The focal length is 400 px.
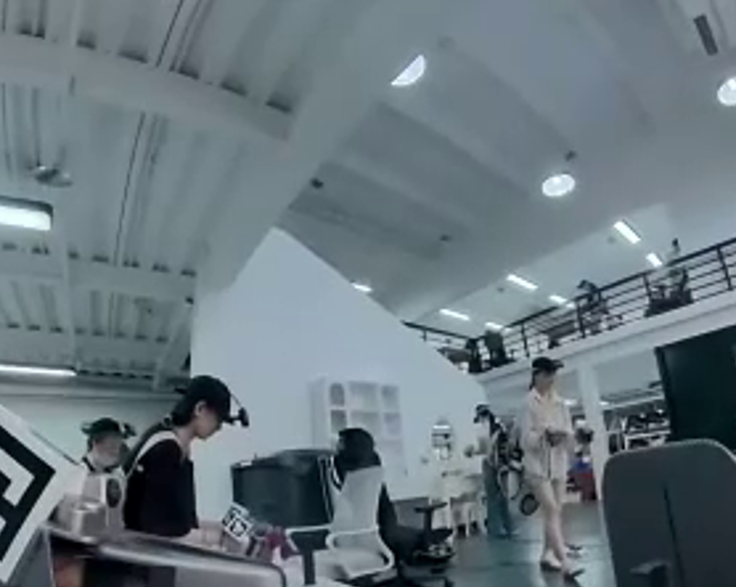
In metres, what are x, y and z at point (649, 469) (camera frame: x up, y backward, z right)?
(-0.376, -0.699, 0.637)

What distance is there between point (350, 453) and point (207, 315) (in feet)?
5.498

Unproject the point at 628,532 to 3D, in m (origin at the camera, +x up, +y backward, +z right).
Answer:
(-0.556, -0.707, 0.621)

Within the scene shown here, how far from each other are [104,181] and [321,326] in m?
2.576

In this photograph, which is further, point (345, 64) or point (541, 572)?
point (541, 572)

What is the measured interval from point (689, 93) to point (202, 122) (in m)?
6.103

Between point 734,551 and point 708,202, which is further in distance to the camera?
point 708,202

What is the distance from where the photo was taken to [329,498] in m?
2.449

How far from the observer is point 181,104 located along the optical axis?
70.44 inches

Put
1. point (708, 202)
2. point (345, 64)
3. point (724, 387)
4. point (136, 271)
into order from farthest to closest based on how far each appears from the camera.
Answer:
point (708, 202) > point (136, 271) > point (345, 64) > point (724, 387)

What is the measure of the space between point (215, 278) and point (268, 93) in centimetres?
162.9

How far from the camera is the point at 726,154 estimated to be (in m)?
4.692

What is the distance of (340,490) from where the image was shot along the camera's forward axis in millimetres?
2476

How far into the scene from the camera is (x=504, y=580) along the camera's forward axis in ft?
7.329

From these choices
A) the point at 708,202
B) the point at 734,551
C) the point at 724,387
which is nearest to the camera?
the point at 734,551

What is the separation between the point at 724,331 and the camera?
1.151 meters

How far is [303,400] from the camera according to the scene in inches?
151.58

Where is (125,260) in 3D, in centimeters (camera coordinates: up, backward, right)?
(34.1, -325.4, -199.5)

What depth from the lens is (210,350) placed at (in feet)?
10.278

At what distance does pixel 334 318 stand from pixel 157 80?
3178mm

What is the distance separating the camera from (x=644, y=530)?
0.674m

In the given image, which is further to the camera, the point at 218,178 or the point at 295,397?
the point at 295,397

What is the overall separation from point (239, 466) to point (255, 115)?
222.5 cm
